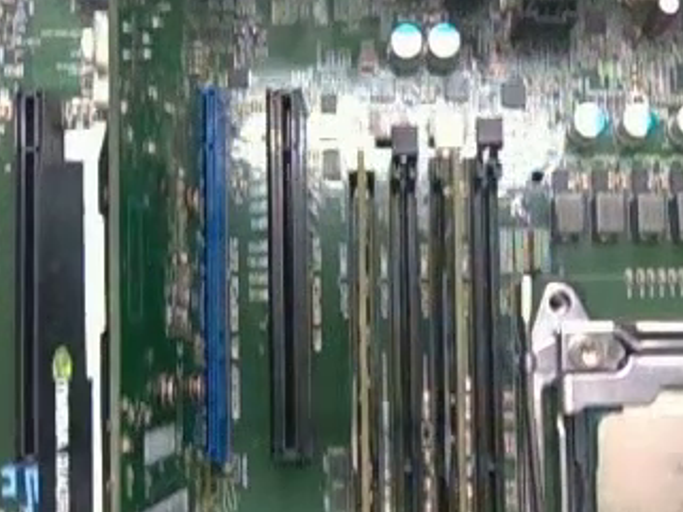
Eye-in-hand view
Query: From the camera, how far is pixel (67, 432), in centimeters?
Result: Approx. 14.2 centimeters
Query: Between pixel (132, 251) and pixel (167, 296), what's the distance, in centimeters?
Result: Approx. 2.0 centimeters
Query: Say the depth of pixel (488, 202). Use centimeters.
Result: Approx. 20.9 centimeters
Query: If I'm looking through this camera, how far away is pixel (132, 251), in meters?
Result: Approx. 0.152 meters
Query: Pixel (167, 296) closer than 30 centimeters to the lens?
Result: Yes
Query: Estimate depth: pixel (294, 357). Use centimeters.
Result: Approx. 20.9 centimeters
